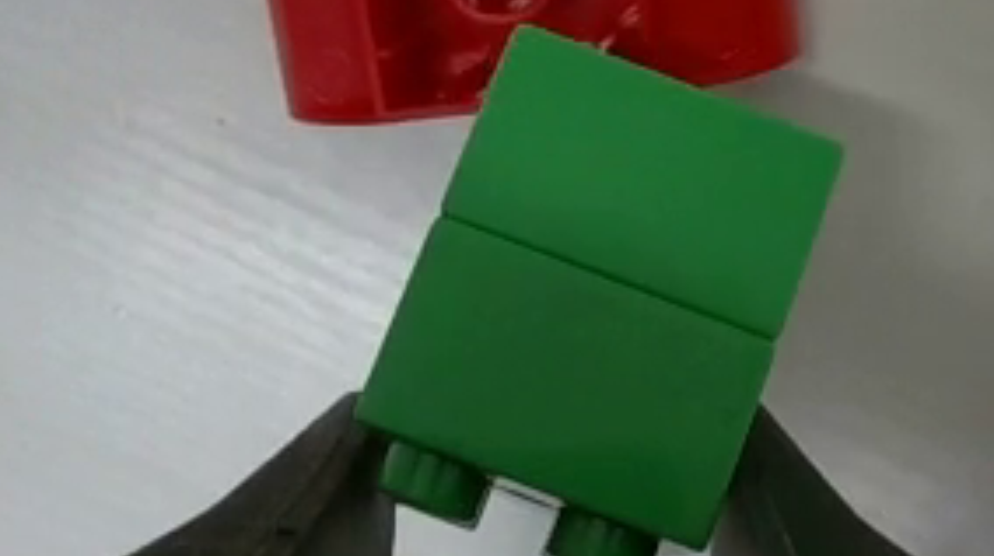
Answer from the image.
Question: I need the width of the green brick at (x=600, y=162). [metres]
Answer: 0.018 meters

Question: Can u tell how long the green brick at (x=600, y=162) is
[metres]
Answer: 0.031 meters

